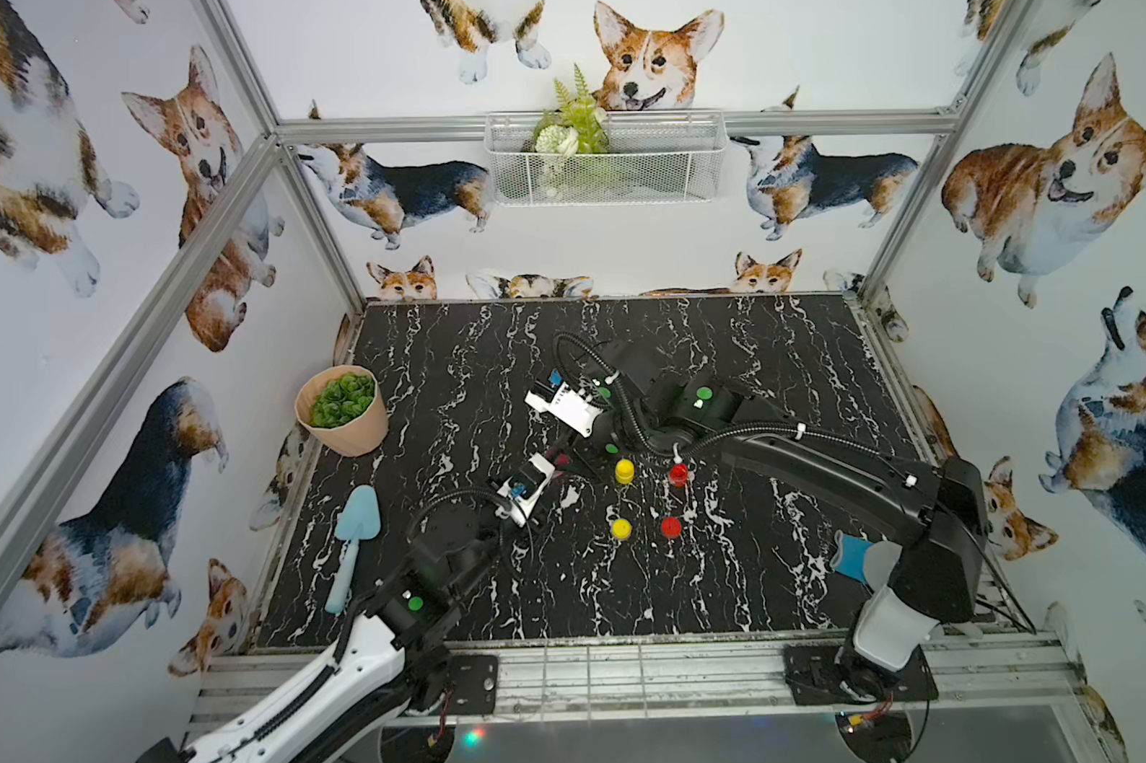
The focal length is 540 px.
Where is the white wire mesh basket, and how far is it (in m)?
(678, 155), 0.863 m
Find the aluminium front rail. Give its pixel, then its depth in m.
(747, 686), 0.756 m
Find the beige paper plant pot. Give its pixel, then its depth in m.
(353, 437), 0.905 m
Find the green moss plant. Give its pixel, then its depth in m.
(345, 397), 0.927 m
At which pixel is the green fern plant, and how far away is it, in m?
(576, 125), 0.840 m
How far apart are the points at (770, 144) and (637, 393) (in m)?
0.688
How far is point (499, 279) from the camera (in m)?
1.260
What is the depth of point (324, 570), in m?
0.860
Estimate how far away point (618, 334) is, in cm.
118.3
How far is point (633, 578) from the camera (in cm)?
85.2
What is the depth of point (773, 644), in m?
0.794
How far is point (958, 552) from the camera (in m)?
0.420
